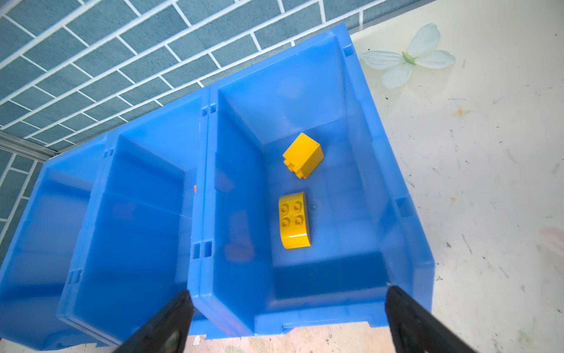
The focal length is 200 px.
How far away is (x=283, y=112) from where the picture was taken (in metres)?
0.264

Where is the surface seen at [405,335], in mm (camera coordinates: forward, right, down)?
(79, 49, 57)

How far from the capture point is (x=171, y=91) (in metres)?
0.454

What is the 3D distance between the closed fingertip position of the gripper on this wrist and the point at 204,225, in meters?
0.096

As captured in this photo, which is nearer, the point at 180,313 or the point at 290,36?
the point at 180,313

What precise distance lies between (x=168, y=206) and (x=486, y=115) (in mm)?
424

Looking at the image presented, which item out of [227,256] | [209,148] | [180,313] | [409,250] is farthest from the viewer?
[209,148]

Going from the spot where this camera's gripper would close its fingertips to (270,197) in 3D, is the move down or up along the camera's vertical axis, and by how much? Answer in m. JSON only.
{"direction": "up", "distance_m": 0.030}

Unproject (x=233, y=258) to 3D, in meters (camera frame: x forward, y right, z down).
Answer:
(0.174, -0.044, 0.062)

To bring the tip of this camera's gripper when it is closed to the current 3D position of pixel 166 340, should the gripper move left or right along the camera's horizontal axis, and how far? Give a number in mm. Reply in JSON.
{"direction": "left", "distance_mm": 45}

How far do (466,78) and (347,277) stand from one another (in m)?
0.271

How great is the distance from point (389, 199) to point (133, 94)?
0.557 metres

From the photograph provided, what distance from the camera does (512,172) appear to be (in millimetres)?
200

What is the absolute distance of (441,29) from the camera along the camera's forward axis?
11.13 inches

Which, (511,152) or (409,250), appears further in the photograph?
(511,152)

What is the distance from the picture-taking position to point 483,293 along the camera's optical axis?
0.177 meters

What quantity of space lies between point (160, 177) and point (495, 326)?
40.6cm

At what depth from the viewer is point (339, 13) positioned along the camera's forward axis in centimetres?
34.2

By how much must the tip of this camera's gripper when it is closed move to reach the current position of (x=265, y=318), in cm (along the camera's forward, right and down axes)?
(8.1, -1.7, 6.3)

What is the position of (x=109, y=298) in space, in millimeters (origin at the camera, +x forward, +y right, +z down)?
(204, -181, 111)

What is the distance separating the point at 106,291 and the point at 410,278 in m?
0.277

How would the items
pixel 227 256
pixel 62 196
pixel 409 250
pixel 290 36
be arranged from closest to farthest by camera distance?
pixel 409 250
pixel 227 256
pixel 62 196
pixel 290 36

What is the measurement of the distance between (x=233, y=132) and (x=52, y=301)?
32.1 cm

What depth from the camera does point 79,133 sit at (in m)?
0.543

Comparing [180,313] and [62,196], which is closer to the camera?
[180,313]

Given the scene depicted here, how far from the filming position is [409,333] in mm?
76

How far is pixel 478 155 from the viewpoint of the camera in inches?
8.45
